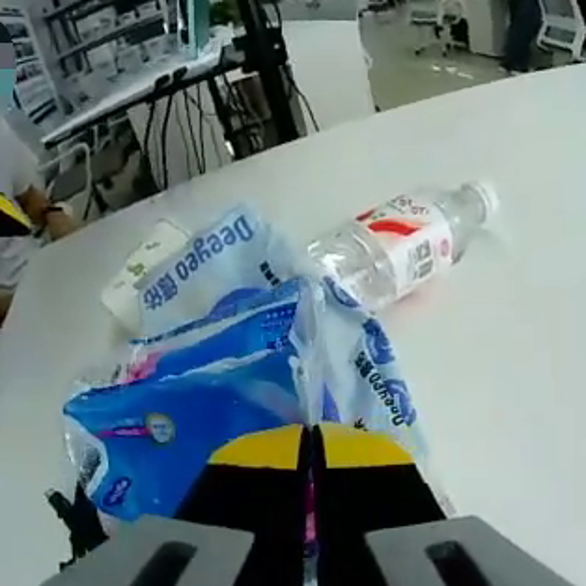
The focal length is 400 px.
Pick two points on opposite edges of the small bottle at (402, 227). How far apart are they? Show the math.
True size ≈ 5.6 cm
Edges: (387, 201), (429, 276)
Size in the image = √((429 - 387)² + (276 - 201)²) = 86 px
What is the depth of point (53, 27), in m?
3.64
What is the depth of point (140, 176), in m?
2.09
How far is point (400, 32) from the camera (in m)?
4.09
